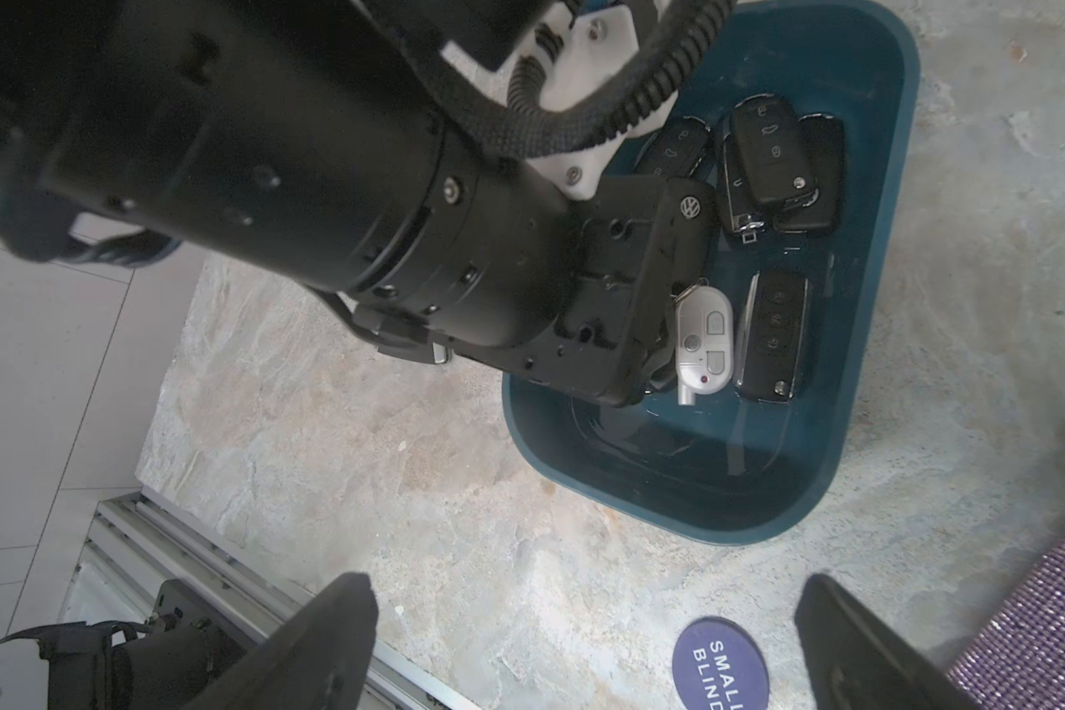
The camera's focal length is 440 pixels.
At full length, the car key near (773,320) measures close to 6.6 cm.
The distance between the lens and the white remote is 24.3 cm.
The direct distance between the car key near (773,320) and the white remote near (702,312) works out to 3.6 cm.
